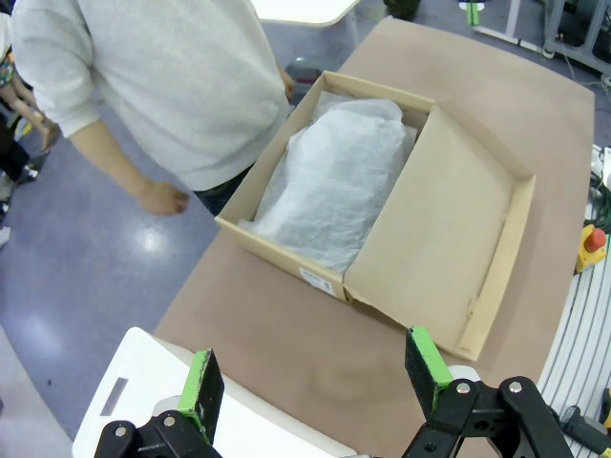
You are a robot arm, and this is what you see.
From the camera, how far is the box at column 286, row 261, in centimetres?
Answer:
48.5 centimetres
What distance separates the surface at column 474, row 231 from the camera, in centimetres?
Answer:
48.9 centimetres
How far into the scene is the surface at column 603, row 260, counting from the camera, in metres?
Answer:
0.552 metres
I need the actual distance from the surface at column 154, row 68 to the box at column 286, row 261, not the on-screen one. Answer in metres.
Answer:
0.376 metres
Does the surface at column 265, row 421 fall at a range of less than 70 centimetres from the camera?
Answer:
yes
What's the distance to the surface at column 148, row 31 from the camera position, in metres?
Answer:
0.429 metres
